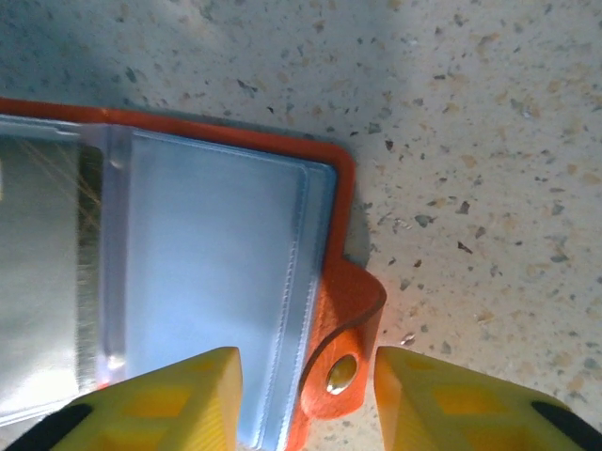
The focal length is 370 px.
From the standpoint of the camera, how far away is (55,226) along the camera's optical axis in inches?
4.23

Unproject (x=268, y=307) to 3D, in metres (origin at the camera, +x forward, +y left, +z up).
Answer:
(0.111, 0.010, -0.024)

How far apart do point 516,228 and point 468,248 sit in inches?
0.46

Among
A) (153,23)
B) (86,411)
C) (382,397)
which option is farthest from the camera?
(153,23)

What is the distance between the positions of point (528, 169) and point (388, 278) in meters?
0.043

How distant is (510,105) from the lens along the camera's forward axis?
8.2 cm

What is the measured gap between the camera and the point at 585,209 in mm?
82

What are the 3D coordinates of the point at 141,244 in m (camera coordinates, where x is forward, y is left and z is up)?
(0.117, 0.051, -0.005)

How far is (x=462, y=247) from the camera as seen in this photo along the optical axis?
9.3 cm

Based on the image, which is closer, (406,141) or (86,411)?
(86,411)

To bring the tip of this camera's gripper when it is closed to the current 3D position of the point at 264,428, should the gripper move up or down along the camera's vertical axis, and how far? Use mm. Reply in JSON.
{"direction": "down", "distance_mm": 31}

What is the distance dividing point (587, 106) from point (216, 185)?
92mm

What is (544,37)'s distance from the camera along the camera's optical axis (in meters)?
0.078

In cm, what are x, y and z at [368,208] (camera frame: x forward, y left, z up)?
(9.8, -1.8, 0.6)

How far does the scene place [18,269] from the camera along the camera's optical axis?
0.333 feet

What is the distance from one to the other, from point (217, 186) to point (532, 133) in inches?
3.20

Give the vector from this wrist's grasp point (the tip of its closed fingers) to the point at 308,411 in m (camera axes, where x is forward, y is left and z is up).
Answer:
(0.013, -0.001, -0.018)

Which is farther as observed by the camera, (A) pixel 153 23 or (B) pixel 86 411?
(A) pixel 153 23

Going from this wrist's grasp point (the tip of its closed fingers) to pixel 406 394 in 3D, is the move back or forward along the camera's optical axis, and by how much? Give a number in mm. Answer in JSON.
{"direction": "back", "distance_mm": 27}

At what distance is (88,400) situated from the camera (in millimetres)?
65

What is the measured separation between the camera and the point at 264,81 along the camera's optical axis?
0.100 m

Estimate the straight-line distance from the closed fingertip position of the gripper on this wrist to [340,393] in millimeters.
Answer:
18

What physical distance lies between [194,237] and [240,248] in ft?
0.050

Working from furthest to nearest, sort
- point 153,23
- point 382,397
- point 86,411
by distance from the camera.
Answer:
1. point 153,23
2. point 382,397
3. point 86,411

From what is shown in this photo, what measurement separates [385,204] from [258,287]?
0.146 ft

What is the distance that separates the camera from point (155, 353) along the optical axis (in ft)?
0.407
